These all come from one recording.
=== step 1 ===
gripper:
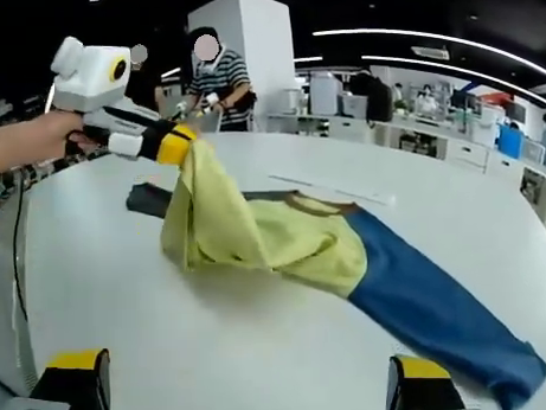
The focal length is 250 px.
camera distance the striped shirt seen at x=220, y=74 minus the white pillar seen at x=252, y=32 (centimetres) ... -96.3
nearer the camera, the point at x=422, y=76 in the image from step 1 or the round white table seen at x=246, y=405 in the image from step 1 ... round white table seen at x=246, y=405 in the image from step 1
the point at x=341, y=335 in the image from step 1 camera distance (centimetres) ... 19.5
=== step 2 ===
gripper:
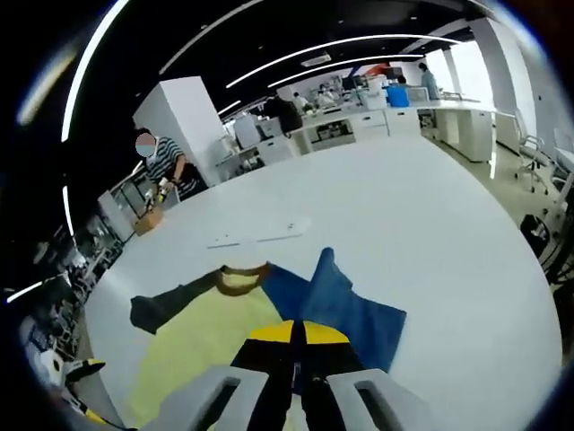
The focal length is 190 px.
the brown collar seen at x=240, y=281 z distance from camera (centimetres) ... 33.8
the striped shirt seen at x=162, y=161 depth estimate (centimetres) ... 120.9
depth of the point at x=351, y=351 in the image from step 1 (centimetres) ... 17.9
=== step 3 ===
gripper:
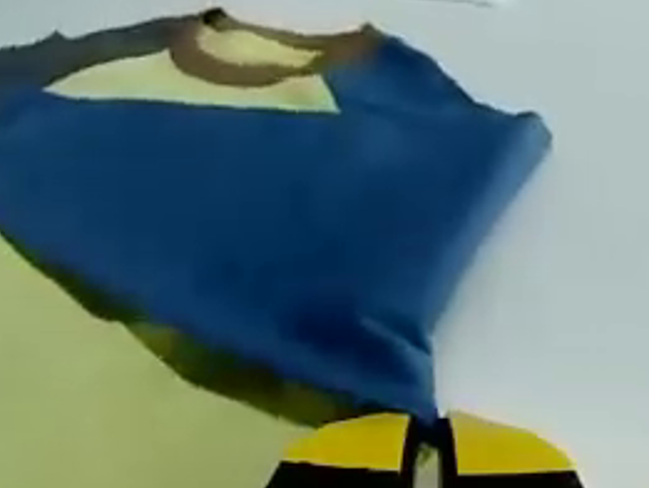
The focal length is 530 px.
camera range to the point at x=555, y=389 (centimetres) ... 13.0
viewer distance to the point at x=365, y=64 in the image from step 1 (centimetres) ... 527.3
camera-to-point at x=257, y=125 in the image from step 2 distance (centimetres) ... 209.8
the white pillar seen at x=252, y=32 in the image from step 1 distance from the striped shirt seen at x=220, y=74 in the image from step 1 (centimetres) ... 153.1
